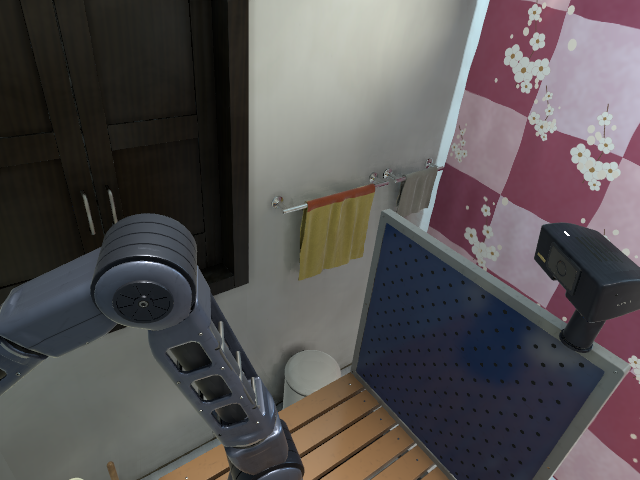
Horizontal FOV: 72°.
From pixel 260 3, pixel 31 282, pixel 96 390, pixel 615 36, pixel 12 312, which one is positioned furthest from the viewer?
pixel 96 390

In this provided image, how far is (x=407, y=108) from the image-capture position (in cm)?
168.4

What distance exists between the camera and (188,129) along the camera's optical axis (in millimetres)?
1272

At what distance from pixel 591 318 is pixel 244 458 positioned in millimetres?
590

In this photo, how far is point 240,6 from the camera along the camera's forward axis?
3.616 ft

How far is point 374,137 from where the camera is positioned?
1.66m

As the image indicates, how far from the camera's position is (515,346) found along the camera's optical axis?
2.737 ft

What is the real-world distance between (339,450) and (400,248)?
0.56m

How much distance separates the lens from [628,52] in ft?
4.28

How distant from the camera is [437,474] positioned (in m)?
1.11

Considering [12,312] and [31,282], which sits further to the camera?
[31,282]

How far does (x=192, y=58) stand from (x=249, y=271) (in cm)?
75.0

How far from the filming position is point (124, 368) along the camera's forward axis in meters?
1.49

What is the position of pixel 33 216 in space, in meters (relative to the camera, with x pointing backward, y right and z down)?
(-1.146, -0.751, -0.062)

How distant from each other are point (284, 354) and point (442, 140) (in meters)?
1.20

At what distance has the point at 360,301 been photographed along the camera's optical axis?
218.6 cm

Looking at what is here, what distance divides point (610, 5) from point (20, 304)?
5.421ft

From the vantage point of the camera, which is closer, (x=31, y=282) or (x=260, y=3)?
(x=31, y=282)

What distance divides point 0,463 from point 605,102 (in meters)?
2.23

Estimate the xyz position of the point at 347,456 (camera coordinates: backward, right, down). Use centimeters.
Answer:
(-113.6, 7.1, 56.2)

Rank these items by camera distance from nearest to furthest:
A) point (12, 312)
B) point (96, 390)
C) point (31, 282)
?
point (12, 312), point (31, 282), point (96, 390)

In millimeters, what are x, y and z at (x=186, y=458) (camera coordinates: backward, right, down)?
(-1933, -590, 966)

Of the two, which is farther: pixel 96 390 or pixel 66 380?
pixel 96 390
